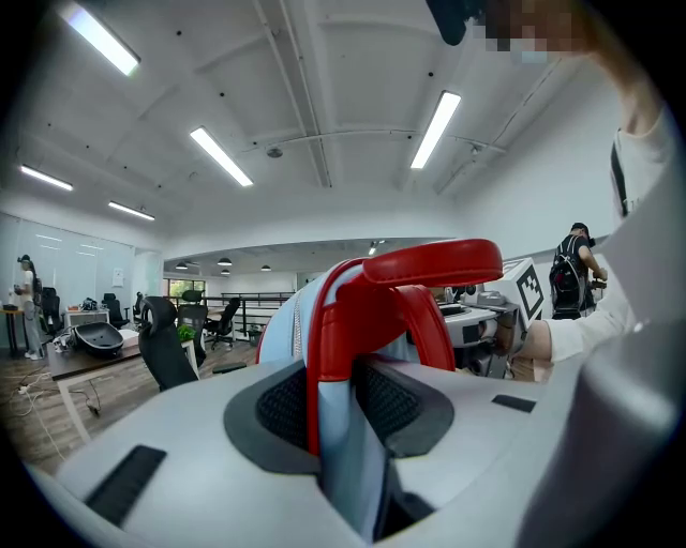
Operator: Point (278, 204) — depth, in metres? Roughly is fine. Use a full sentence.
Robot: The camera sees point (278, 204) at a depth of 3.41 m.
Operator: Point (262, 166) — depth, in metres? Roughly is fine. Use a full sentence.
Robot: The camera sees point (262, 166) at a depth of 2.74 m.
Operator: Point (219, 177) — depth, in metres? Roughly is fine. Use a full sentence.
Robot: The camera sees point (219, 177) at a depth of 2.84 m.
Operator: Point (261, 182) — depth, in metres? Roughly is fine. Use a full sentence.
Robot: The camera sees point (261, 182) at a depth of 3.24 m.
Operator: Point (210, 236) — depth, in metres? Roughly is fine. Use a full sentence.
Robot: The camera sees point (210, 236) at a depth of 3.51 m.
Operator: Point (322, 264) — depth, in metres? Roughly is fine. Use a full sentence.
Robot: The camera sees point (322, 264) at a depth of 5.34 m.
